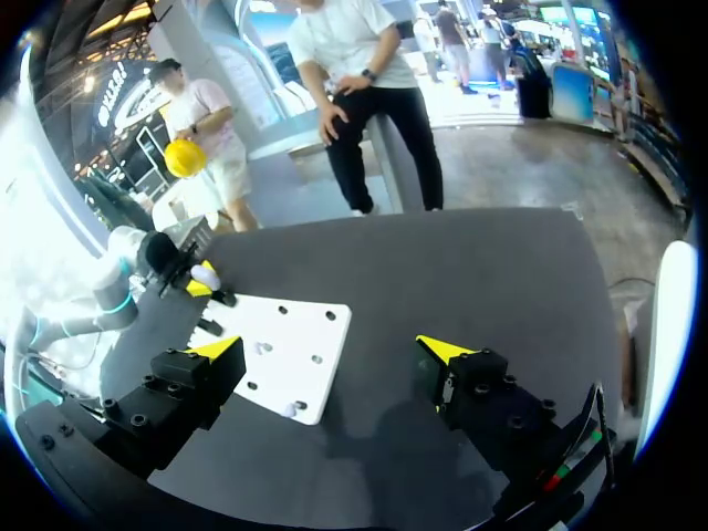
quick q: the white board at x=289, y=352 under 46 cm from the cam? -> yes
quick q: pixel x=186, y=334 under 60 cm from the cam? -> yes
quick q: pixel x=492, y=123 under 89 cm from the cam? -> no
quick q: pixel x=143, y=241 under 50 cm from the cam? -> yes
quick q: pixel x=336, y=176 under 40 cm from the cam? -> no
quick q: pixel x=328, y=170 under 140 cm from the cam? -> no
